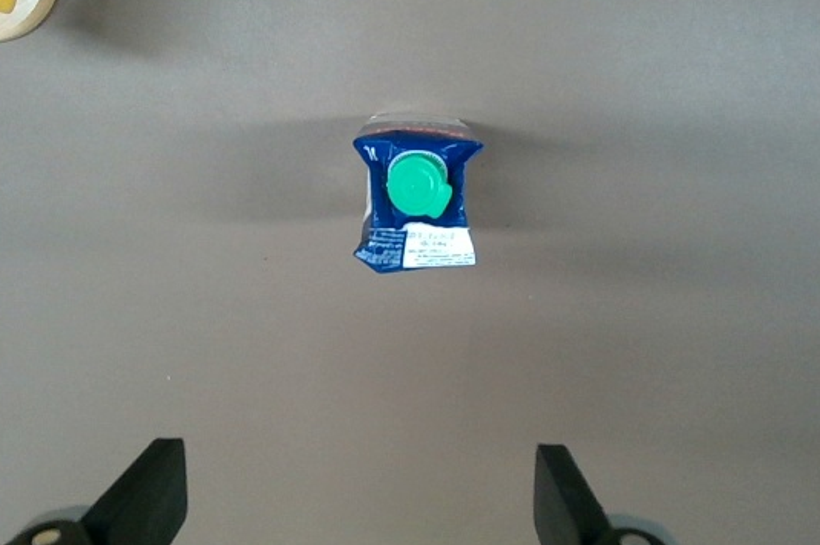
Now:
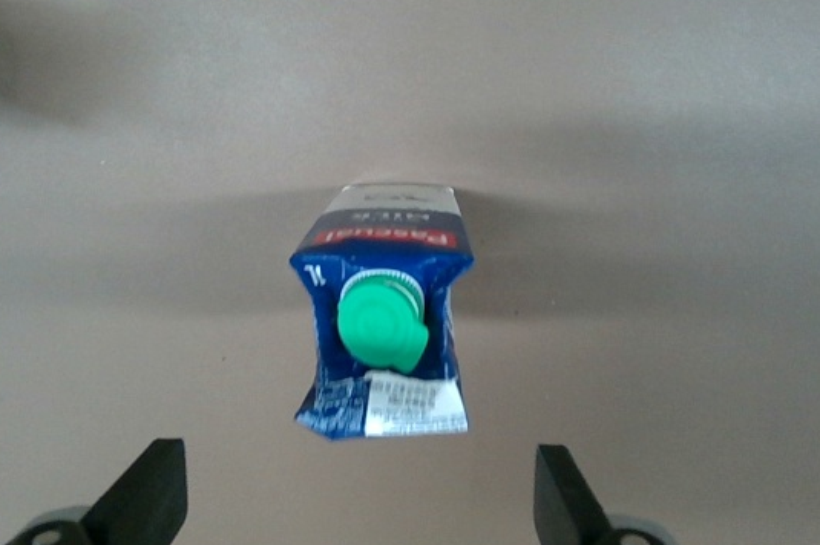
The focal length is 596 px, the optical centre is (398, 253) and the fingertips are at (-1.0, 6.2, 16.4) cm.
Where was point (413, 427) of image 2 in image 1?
[437, 261]
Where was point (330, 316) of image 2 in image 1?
[380, 183]
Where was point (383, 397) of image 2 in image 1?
[416, 242]
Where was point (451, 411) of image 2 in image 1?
[464, 251]
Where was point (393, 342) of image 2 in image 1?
[426, 197]
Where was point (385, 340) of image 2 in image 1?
[420, 197]
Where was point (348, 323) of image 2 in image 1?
[394, 186]
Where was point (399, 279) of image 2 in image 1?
[430, 157]
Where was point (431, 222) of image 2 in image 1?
[450, 127]
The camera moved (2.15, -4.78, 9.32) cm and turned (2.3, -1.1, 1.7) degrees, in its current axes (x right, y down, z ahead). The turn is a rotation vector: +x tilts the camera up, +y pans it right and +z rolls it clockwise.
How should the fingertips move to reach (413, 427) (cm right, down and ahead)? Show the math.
Same point in image 1: (437, 261)
Lens distortion: small
Without the rotation = (437, 261) rotated by (-2.3, 1.1, -1.7) degrees = (449, 284)
Disparity in y = 284 − 427 = -143 px
Pixels from centre = 284 − 253 = 31 px
Depth = (focal length × move down − pixels from centre × move ahead) / disparity = (596 × (-4.78) − 31 × 9.32) / (-143) = (-2848.88 − 288.92) / (-143) = -3137.8 / (-143) = 21.9 cm
Right of the camera = (x − centre x) × depth / focal length = (413 − 398) × 21.9 / 596 = 0.6 cm
Down from the camera = (y − centre y) × depth / focal length = (427 − 253) × 21.9 / 596 = 6.4 cm
From the fingertips = (right, down, depth) − fingertips = (0.6, 6.4, 21.9) − (-1.0, 6.2, 16.4) = (1.6, 0.2, 5.5) cm
Would closing now pinch that exact spot? no
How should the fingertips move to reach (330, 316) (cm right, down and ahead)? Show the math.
Same point in image 1: (380, 183)
Lens distortion: small
Without the rotation = (380, 183) rotated by (-2.3, 1.1, -1.7) degrees = (390, 208)
Disparity in y = 208 − 316 = -108 px
Pixels from centre = 208 − 253 = -45 px
Depth = (focal length × move down − pixels from centre × move ahead) / disparity = (596 × (-4.78) − (-45) × 9.32) / (-108) = (-2848.88 − (-419.4)) / (-108) = -2429.48 / (-108) = 22.5 cm
Right of the camera = (x − centre x) × depth / focal length = (330 − 398) × 22.5 / 596 = -2.6 cm
Down from the camera = (y − centre y) × depth / focal length = (316 − 253) × 22.5 / 596 = 2.4 cm
From the fingertips = (right, down, depth) − fingertips = (-2.6, 2.4, 22.5) − (-1.0, 6.2, 16.4) = (-1.6, -3.8, 6.1) cm
Would closing now pinch that exact spot? no
